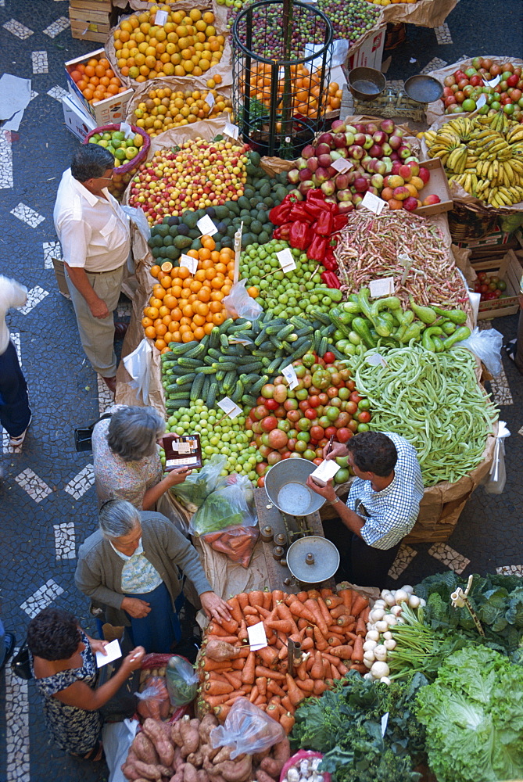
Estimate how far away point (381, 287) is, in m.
4.371
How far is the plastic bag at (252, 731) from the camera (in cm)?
286.7
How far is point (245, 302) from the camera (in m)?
4.398
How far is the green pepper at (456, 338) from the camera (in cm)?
427.7
